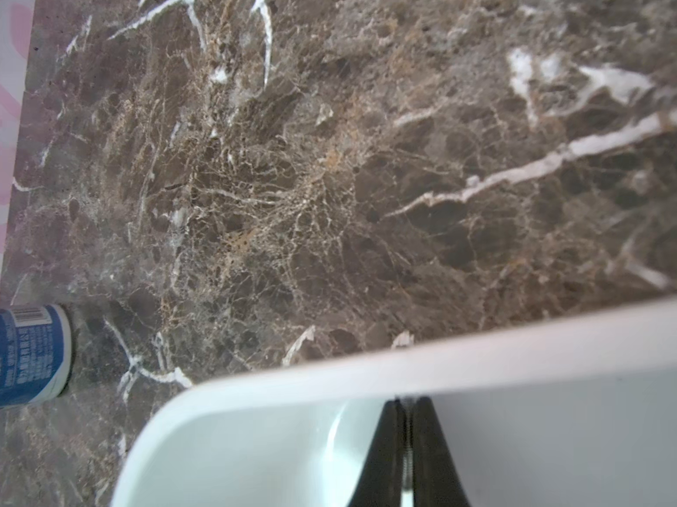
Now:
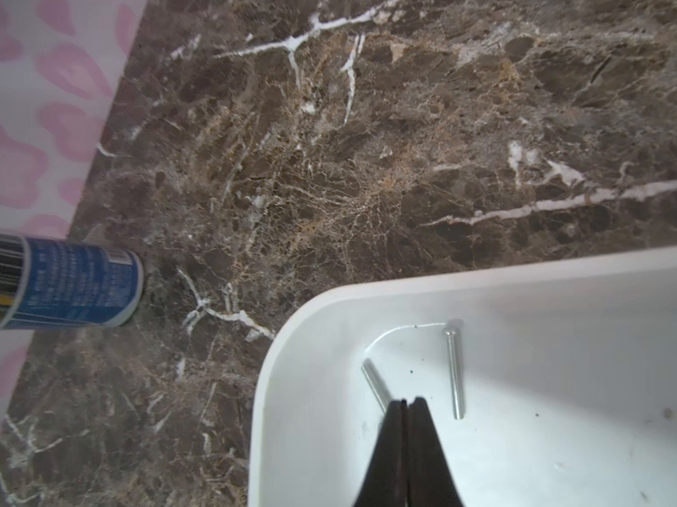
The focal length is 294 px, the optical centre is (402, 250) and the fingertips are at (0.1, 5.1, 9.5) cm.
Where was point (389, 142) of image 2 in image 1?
[326, 98]
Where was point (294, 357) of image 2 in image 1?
[176, 485]
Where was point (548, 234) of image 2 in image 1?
[599, 195]
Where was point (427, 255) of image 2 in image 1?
[402, 261]
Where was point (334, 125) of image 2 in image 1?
[252, 91]
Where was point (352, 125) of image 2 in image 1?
[275, 84]
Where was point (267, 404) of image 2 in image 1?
out of view
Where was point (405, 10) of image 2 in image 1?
out of view
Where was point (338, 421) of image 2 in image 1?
out of view
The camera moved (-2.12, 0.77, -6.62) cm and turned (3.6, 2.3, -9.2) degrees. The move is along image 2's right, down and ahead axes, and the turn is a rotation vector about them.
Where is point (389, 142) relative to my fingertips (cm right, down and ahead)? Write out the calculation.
Match in image 1: (326, 98)
Lens distortion: small
With the camera's turn undone = (326, 98) rotated by (-3.6, -2.3, 9.2) degrees = (339, 109)
Parallax in x = 339 - 389 = -50 px
Pixels from centre = 339 - 402 = -63 px
Depth = (focal length * move right - pixels from centre * move ahead) / parallax = (294 * (-2.12) - (-63) * (-6.62)) / (-50) = (-623.28 - 417.06) / (-50) = -1040.34 / (-50) = 20.8 cm
Right of the camera ~ -0.9 cm
Down from the camera ~ -7.1 cm
Offset = (right, down, depth) - fingertips = (-0.9, -7.1, 20.8) - (0.1, 5.1, 9.5) = (-1.0, -12.2, 11.3) cm
Between the fingers? no
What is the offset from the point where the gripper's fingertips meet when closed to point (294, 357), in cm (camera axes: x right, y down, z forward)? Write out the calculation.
Match in image 1: (176, 485)
Lens distortion: small
With the camera's turn undone = (176, 485) rotated by (-3.6, -2.3, 9.2) degrees = (104, 482)
Parallax in x = 104 - 294 = -190 px
Pixels from centre = 104 - 402 = -298 px
Depth = (focal length * move right - pixels from centre * move ahead) / parallax = (294 * (-2.12) - (-298) * (-6.62)) / (-190) = (-623.28 - 1972.76) / (-190) = -2596.04 / (-190) = 13.7 cm
Right of the camera ~ -5.0 cm
Down from the camera ~ 4.6 cm
Offset = (right, down, depth) - fingertips = (-5.0, 4.6, 13.7) - (0.1, 5.1, 9.5) = (-5.1, -0.5, 4.2) cm
Between the fingers? no
